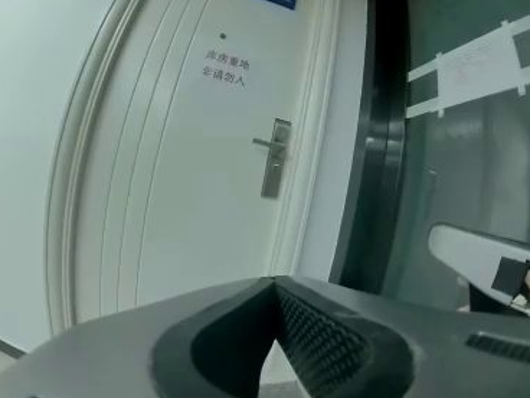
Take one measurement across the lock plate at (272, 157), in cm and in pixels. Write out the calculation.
True size ~ 33.1 cm
Edge pixels: (261, 195), (275, 118)
Apparent size = sqrt((275 - 261)**2 + (195 - 118)**2) = 78 px
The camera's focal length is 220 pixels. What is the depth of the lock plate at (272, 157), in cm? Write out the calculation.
Distance from the camera = focal length * true size / apparent size = 220 * 33.1 / 78 = 93.4 cm
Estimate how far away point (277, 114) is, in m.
0.913
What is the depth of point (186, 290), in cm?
82.7
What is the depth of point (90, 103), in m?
0.690
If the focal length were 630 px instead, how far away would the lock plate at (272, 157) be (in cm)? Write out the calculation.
Distance from the camera = focal length * true size / apparent size = 630 * 33.1 / 78 = 267.3 cm
